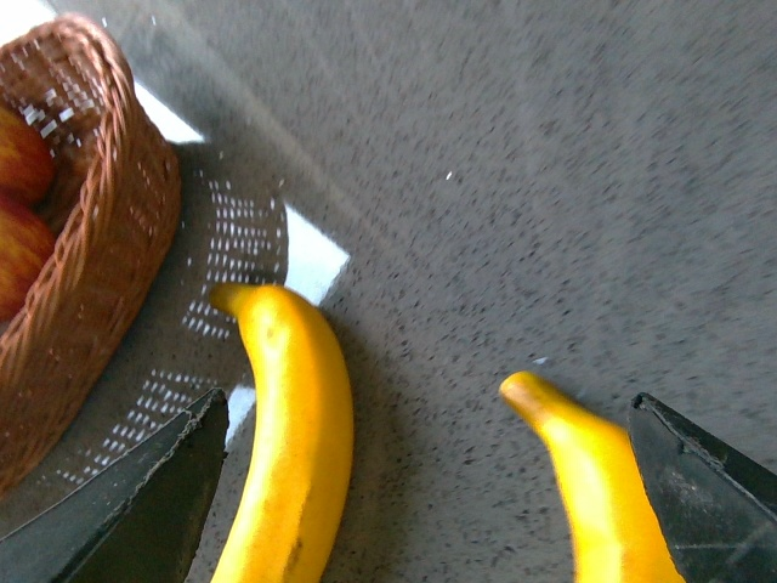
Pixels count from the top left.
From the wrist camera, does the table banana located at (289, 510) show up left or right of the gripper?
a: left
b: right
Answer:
a
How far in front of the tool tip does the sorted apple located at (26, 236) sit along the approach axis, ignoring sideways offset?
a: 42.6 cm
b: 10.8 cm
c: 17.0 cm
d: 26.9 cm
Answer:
c
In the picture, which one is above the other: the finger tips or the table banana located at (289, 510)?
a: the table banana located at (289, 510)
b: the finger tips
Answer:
b
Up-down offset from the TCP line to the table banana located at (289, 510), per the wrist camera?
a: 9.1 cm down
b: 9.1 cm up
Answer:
a
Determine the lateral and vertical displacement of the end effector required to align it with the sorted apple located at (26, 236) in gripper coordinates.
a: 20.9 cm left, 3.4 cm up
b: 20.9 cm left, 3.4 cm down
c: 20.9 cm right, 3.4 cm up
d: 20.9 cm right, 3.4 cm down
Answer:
b
